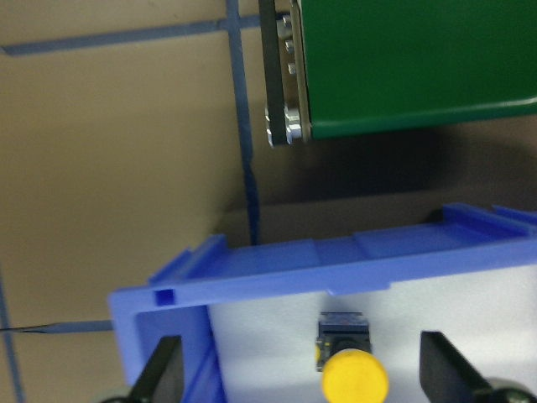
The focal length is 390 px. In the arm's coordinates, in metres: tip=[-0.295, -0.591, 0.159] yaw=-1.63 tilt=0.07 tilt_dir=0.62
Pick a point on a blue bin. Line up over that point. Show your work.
Blue bin: at (362, 272)
Going straight down, the gripper lands at: (295, 262)
Error right in the picture: about 0.030 m
Error up in the picture: about 0.024 m, ignoring height (the point only appears below the landing spot because of the viewpoint)
Picture right, in the arm's axes = (cos(yaw), sin(yaw)) = (cos(-1.63), sin(-1.63)) = (-0.059, -0.998)
Picture up, in the arm's axes = (-sin(yaw), cos(yaw)) = (0.998, -0.059)
Move = error right * picture right + error up * picture up = 0.030 * (-0.059, -0.998) + 0.024 * (0.998, -0.059) = (0.022, -0.031) m
Target = tip + move = (-0.295, -0.591) + (0.022, -0.031) = (-0.273, -0.622) m
Distance to move = sqrt(0.022^2 + (-0.031)^2) = 0.038 m
Lined up to begin with (within 0.02 m)? 0.038 >= 0.02, so no
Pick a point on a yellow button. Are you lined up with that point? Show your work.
Yellow button: at (355, 378)
Going straight down, the gripper lands at: (295, 262)
Error right in the picture: about 0.033 m
Error up in the picture: about -0.049 m
Picture right, in the arm's axes = (cos(yaw), sin(yaw)) = (cos(-1.63), sin(-1.63)) = (-0.059, -0.998)
Picture up, in the arm's axes = (-sin(yaw), cos(yaw)) = (0.998, -0.059)
Move = error right * picture right + error up * picture up = 0.033 * (-0.059, -0.998) + (-0.049) * (0.998, -0.059) = (-0.051, -0.030) m
Target = tip + move = (-0.295, -0.591) + (-0.051, -0.030) = (-0.346, -0.621) m
Distance to move = sqrt((-0.051)^2 + (-0.030)^2) = 0.059 m
Lined up (within 0.02 m)? 0.059 >= 0.02, so no
